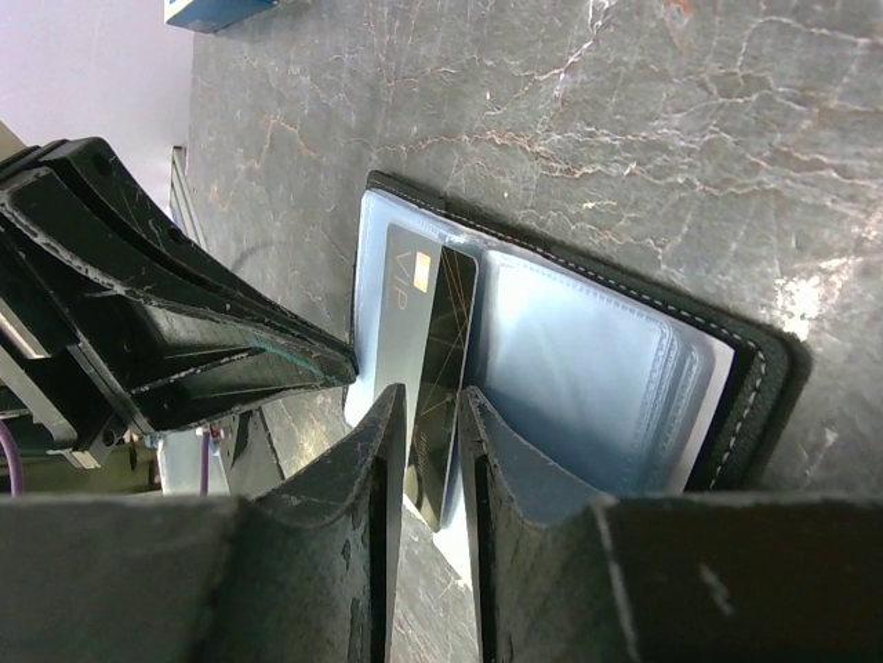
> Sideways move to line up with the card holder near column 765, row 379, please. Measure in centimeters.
Right by 5.5 centimeters.
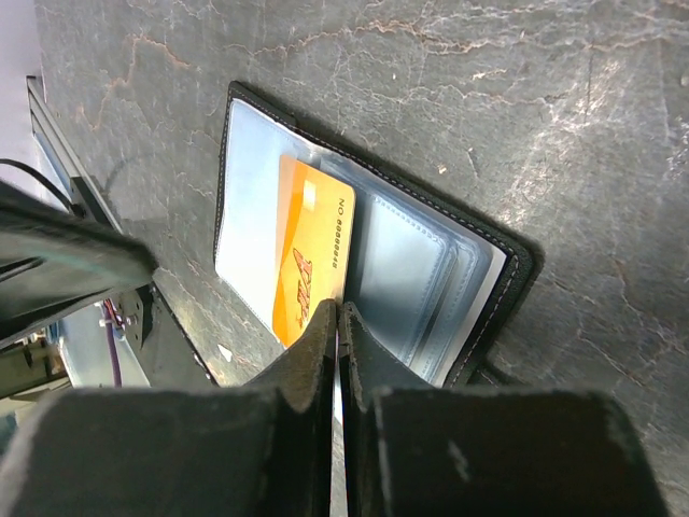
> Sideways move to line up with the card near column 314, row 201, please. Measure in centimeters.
Left by 0.7 centimeters.
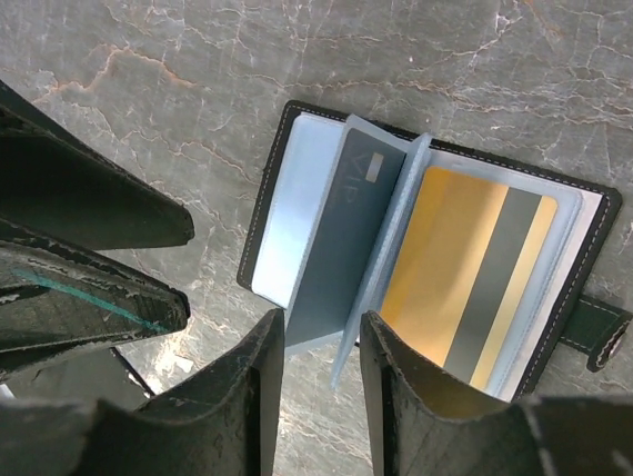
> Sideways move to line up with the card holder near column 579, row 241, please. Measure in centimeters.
Right by 9.9 centimeters.
